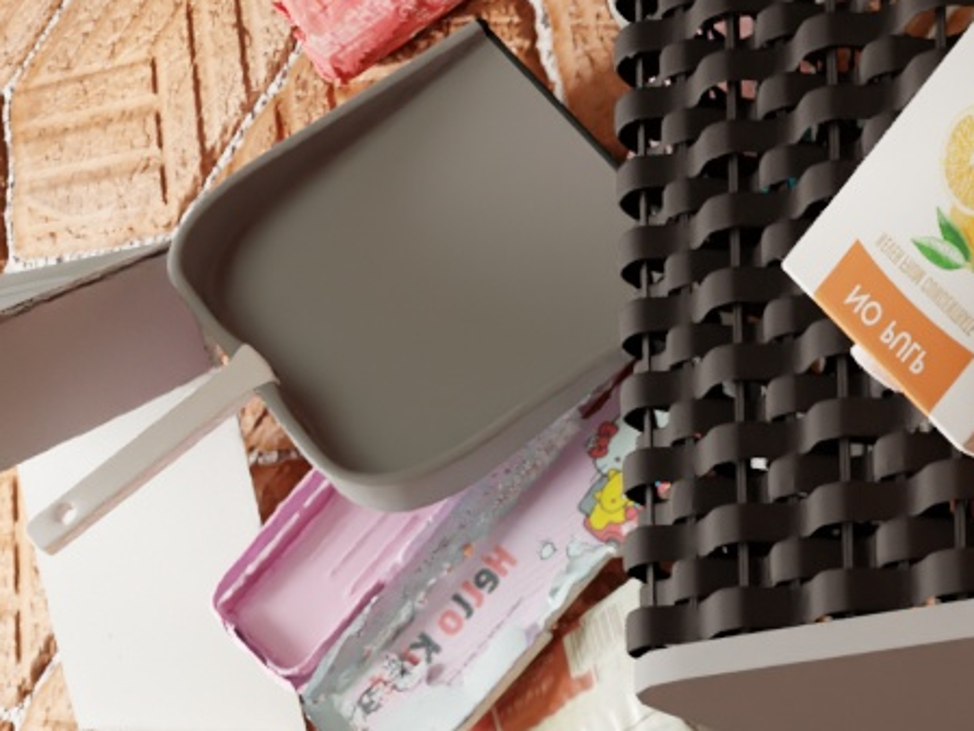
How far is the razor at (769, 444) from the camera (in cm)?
68.2
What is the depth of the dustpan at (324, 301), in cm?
75.0
